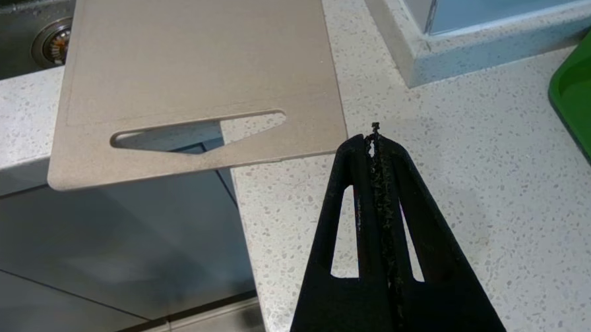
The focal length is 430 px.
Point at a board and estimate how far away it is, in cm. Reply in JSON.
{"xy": [196, 45], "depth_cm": 42.5}
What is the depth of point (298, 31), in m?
0.433
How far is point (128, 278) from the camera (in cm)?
72.9
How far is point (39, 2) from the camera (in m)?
0.735
